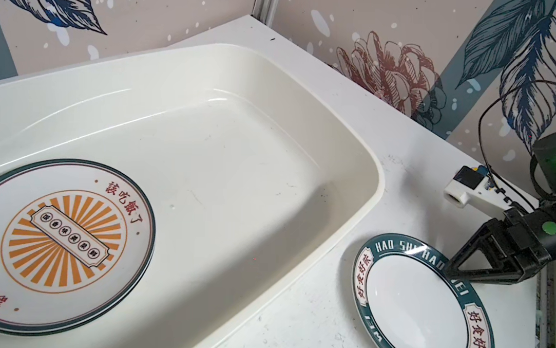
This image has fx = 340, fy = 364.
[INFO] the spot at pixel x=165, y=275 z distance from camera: 35.5 cm
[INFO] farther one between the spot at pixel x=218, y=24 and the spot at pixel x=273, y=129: The spot at pixel x=218, y=24
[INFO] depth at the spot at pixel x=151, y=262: 35.9 cm
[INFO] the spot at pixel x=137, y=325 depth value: 31.7 cm
